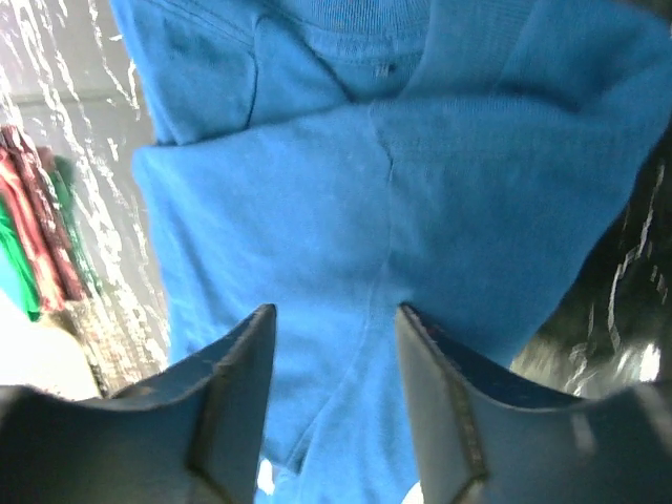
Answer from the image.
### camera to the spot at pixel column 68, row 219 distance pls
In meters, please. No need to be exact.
I'd estimate 0.44 meters.

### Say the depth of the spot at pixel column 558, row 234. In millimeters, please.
Roughly 111 millimeters from the viewpoint.

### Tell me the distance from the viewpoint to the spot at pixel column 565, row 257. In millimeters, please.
Its depth is about 113 millimeters.

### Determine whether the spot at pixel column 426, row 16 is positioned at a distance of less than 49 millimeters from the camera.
no

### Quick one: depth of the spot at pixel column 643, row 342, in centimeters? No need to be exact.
Roughly 11 centimeters from the viewpoint.

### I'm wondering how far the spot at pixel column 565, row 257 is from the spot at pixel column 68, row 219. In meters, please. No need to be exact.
I get 0.48 meters.

